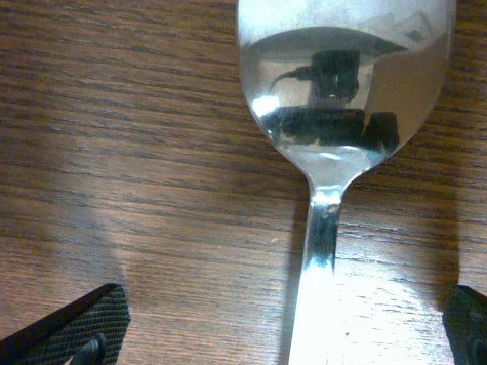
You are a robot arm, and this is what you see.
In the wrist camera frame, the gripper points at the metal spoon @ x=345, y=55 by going up.
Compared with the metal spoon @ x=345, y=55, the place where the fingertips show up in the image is lower.
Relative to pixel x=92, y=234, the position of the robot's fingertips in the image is lower.
